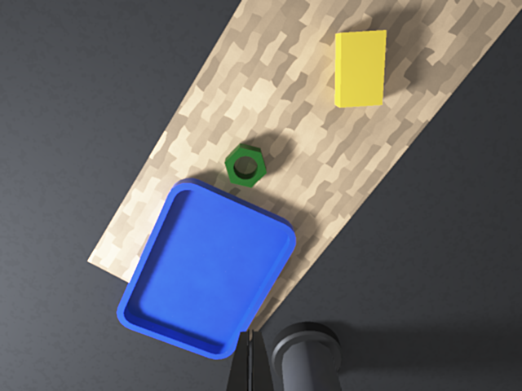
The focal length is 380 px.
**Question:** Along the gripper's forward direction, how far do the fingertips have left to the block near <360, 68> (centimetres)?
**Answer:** 23.8

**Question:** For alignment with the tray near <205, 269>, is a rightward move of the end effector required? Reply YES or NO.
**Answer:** NO

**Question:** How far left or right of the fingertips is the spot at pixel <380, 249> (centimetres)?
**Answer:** right 14.8

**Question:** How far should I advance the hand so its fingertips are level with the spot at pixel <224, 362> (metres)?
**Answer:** 0.268

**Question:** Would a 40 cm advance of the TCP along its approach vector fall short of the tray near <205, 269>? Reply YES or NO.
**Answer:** NO

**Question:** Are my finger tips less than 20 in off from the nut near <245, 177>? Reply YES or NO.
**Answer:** YES

